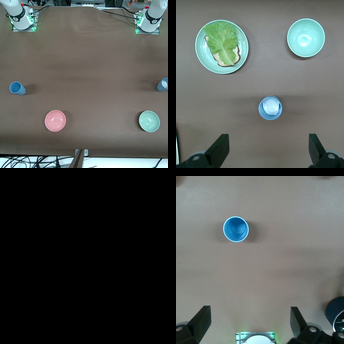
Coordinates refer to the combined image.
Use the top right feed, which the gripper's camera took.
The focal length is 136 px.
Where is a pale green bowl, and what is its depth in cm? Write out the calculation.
Pixel: (305, 37)
Edge pixels: (306, 18), (306, 57)
Span in pixels = 57 - 18 = 39 px
Actual span ~ 13.5 cm
Depth = focal length * actual span / span in pixels = 136 * 13.5 / 39 = 47.1 cm
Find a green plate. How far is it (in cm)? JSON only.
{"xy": [203, 56], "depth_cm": 52.3}
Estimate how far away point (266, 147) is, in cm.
58.3
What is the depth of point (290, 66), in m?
0.54
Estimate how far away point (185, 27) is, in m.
0.52
